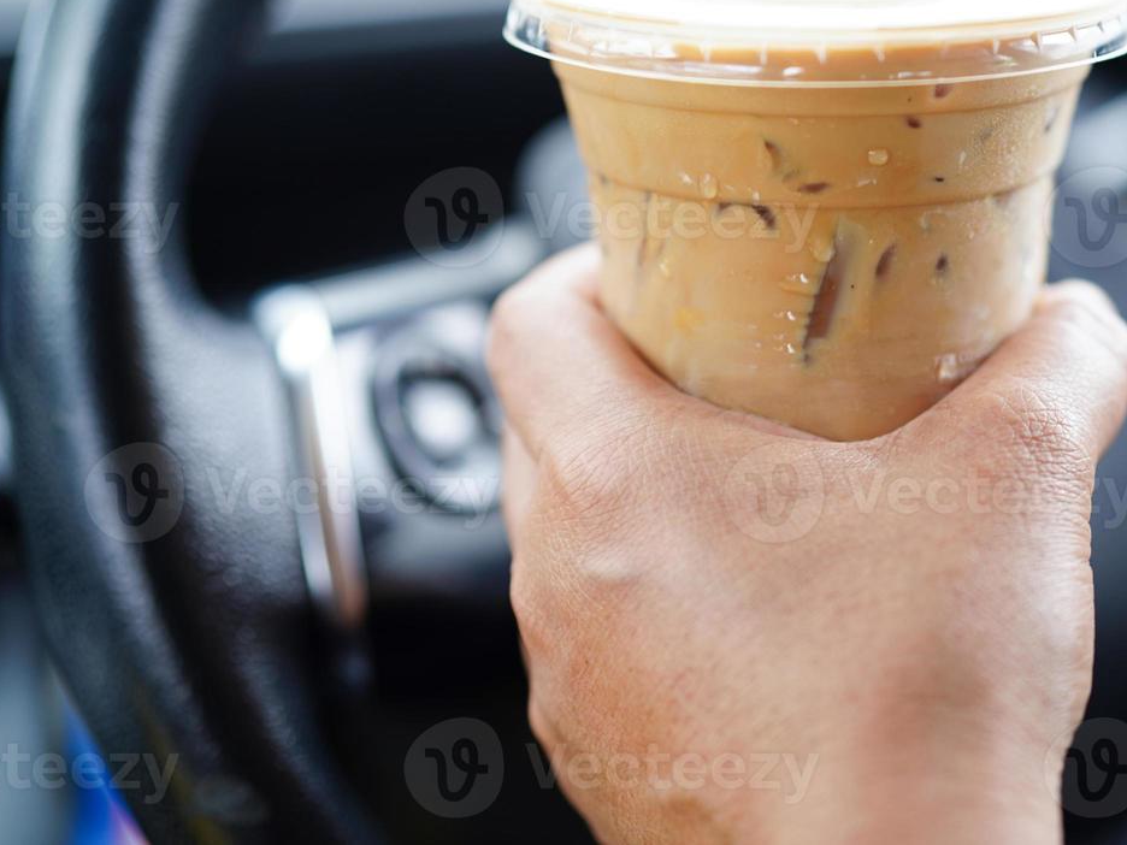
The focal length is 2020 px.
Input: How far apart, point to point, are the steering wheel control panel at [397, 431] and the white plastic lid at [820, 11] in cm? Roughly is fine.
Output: About 14 centimetres, straight-line.
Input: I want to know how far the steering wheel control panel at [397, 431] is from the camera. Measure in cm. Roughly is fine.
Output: It's roughly 40 centimetres from the lens.
